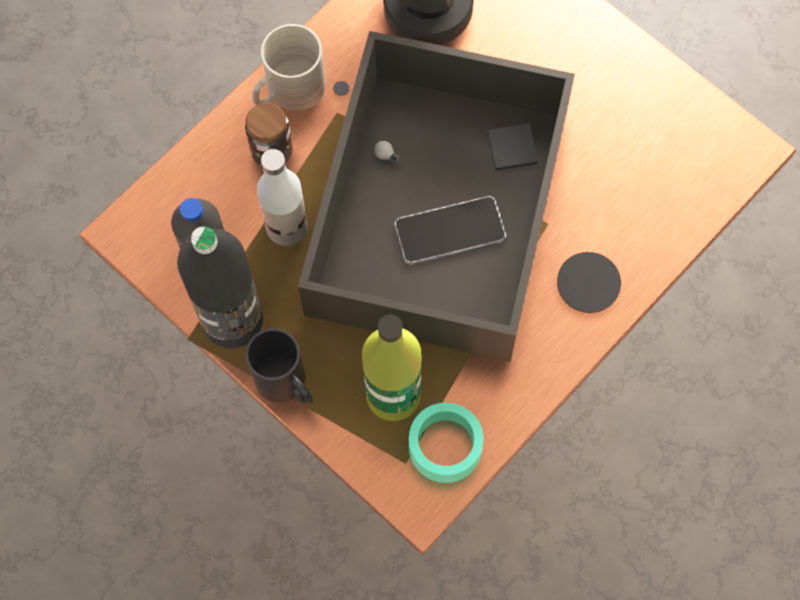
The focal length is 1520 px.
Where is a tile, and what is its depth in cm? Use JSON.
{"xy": [512, 146], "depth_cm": 223.4}
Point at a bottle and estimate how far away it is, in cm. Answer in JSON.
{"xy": [281, 201], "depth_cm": 205.8}
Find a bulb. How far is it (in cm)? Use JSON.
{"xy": [385, 152], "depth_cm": 221.7}
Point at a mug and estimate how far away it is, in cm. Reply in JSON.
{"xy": [277, 361], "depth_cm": 213.6}
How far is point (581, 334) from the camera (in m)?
2.151
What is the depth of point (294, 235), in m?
2.170
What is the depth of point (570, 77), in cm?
215.0
